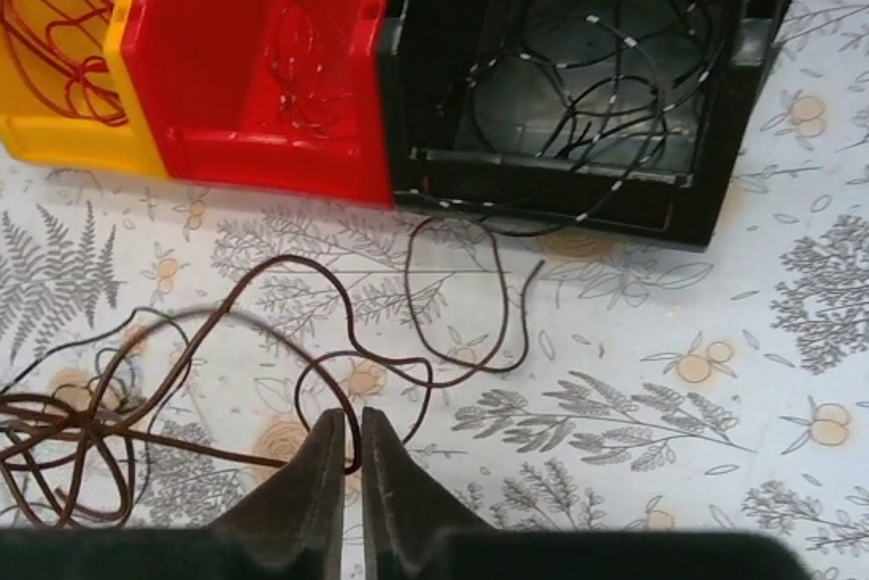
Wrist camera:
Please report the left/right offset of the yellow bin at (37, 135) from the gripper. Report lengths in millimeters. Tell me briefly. Close to 176 mm left.
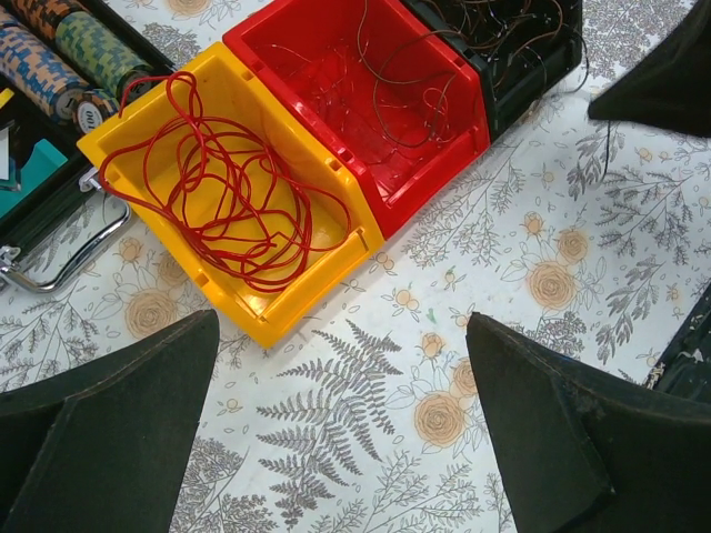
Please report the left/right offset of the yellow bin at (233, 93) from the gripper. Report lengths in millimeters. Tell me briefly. Close to 82 mm left.
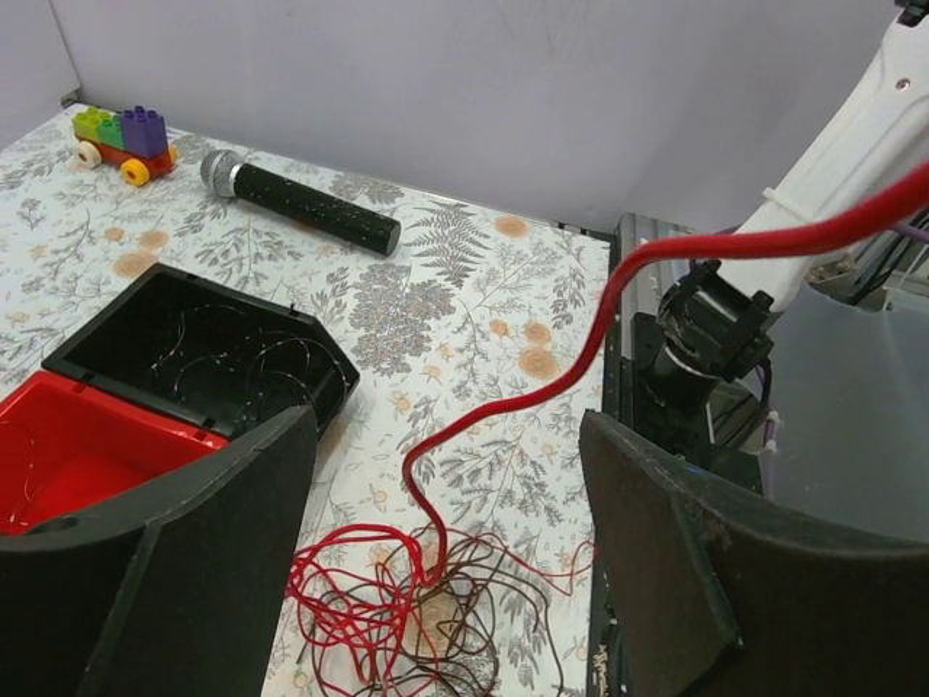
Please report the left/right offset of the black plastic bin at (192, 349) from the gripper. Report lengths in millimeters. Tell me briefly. Close to 222 mm left.
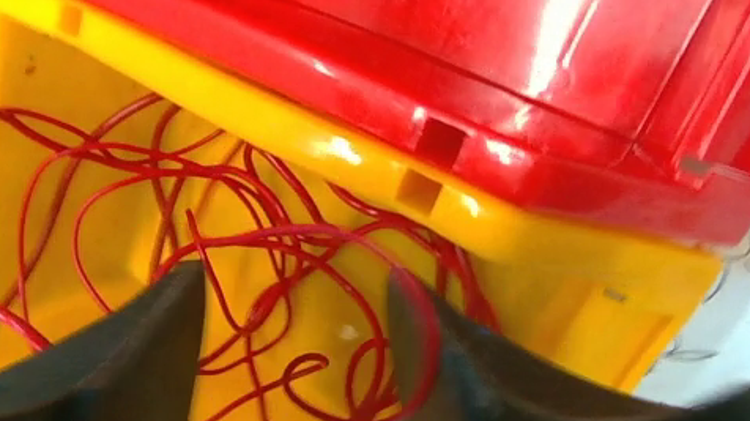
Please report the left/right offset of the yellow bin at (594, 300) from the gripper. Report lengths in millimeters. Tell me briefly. Close to 63 mm right.
